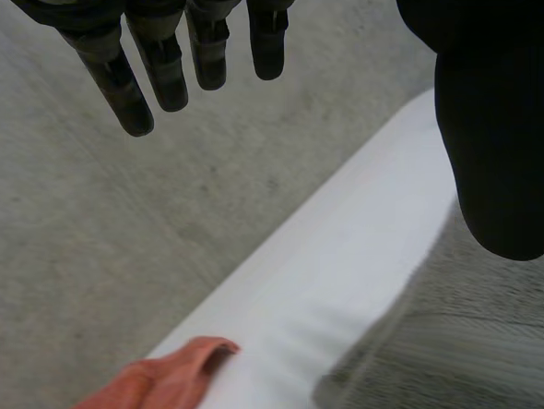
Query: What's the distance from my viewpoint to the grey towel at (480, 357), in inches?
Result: Roughly 7.6 inches.
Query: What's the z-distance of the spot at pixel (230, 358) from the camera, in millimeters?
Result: Depth: 378 millimeters.
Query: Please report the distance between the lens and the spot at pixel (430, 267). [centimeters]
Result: It's roughly 28.7 centimeters from the lens.
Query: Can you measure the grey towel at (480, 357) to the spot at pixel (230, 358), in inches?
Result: About 10.1 inches, straight-line.
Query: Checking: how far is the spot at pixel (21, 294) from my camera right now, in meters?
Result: Roughly 0.539 meters from the viewpoint.
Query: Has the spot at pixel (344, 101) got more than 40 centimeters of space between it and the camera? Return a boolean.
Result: true
